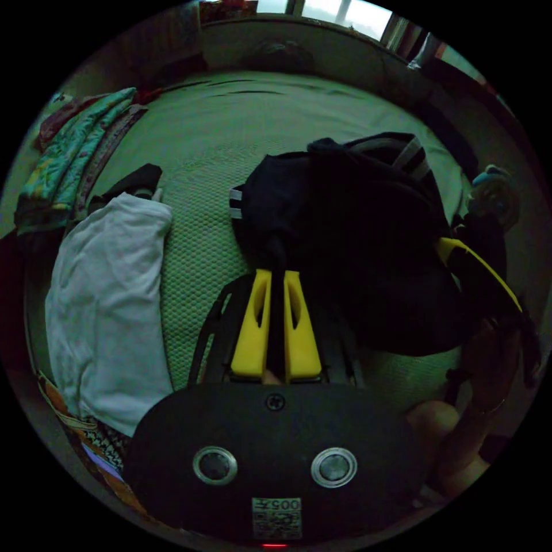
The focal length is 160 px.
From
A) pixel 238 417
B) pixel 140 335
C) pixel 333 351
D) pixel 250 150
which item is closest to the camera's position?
pixel 238 417

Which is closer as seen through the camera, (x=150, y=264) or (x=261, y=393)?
(x=261, y=393)

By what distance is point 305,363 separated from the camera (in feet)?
0.21

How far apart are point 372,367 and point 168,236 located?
0.32m

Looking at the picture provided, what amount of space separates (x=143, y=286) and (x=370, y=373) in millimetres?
299

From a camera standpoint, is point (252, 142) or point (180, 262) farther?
point (252, 142)

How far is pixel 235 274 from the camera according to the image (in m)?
0.18

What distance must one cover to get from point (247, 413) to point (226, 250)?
168 mm

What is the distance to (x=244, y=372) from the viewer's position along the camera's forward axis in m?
0.06

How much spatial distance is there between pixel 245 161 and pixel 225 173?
41mm

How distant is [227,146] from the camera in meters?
0.22

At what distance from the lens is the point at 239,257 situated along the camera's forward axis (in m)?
0.18

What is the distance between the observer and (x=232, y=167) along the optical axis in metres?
0.21

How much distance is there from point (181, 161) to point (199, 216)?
0.457 ft

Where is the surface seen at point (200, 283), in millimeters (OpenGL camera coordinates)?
(-88, -4, -171)

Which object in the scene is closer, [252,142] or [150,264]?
[150,264]

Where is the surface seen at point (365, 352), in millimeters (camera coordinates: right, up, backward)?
(115, -95, -183)

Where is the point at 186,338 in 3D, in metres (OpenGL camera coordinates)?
(-0.107, -0.068, -0.163)

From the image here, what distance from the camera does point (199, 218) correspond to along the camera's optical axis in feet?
0.60

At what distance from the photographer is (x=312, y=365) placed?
0.210 ft

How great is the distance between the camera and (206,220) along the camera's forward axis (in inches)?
7.29

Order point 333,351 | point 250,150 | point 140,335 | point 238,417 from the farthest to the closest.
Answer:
point 250,150 → point 140,335 → point 333,351 → point 238,417
